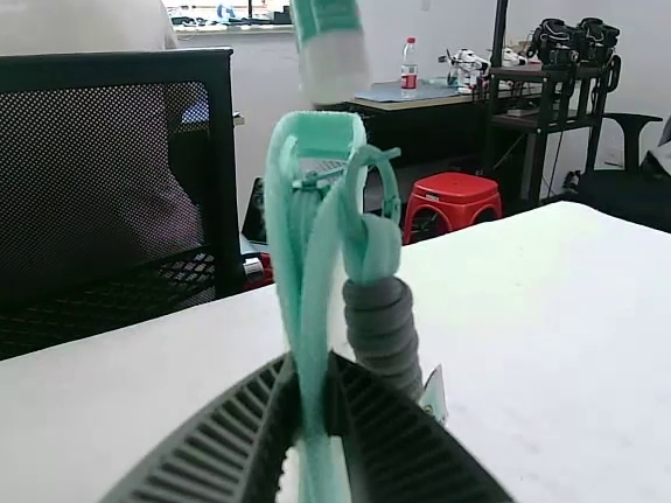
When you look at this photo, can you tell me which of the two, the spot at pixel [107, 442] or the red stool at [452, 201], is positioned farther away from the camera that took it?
The red stool at [452, 201]
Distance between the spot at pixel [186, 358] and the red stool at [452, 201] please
About 174.6 cm
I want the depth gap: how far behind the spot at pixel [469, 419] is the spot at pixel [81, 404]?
About 5.1 cm
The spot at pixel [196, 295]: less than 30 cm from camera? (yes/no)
No
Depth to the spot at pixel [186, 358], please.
About 41.3 cm
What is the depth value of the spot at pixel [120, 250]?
About 71.4 cm
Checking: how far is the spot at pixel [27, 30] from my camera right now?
About 63.1 cm
